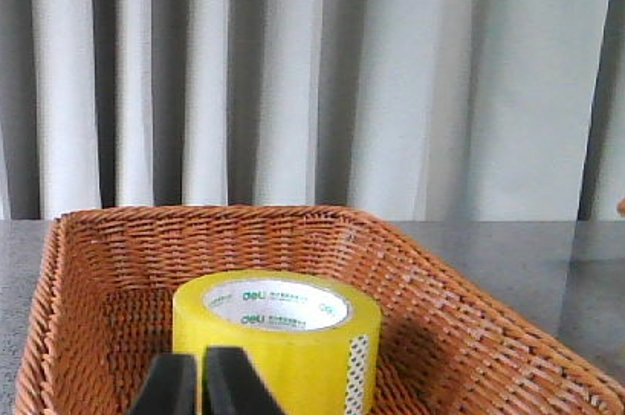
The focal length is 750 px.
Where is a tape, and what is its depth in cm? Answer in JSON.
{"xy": [283, 336], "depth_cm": 34.7}
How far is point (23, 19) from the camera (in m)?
0.715
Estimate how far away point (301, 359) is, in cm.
34.3
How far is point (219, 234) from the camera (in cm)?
54.2
